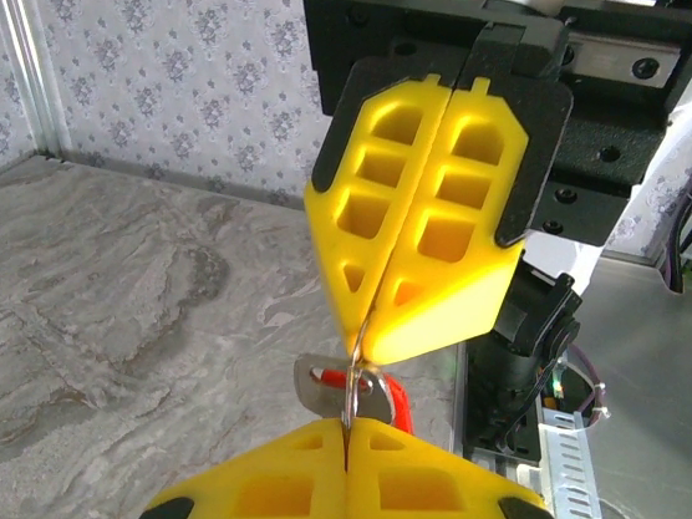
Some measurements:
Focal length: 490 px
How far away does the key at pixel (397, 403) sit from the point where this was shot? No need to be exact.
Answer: around 0.11 metres
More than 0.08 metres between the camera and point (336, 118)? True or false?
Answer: true
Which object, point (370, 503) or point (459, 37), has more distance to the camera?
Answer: point (459, 37)
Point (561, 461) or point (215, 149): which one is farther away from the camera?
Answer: point (215, 149)
